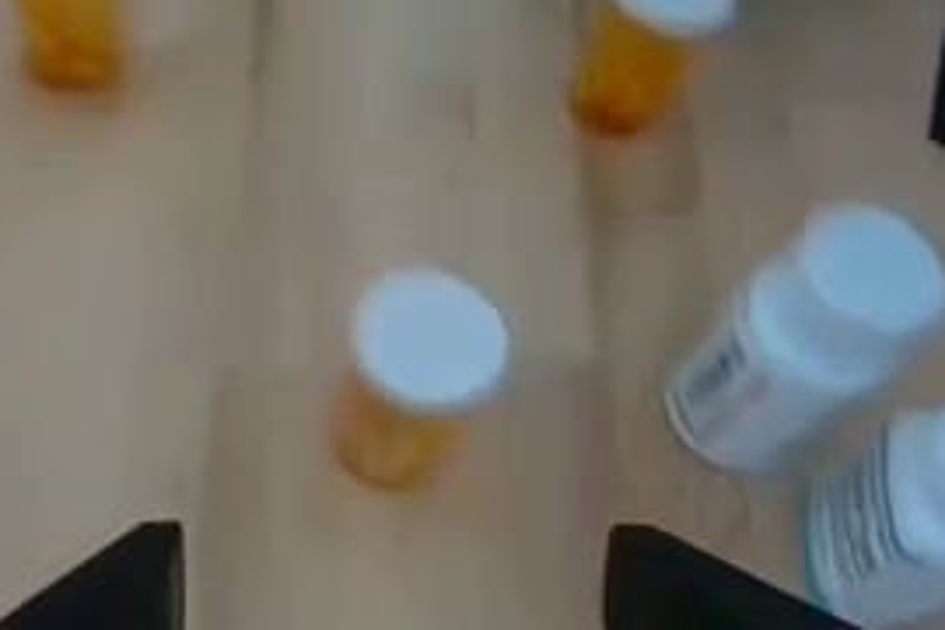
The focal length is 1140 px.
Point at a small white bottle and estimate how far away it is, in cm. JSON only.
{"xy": [841, 302], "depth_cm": 32.1}
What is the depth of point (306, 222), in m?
0.426
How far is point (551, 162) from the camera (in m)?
0.458
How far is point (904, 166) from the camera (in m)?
0.485
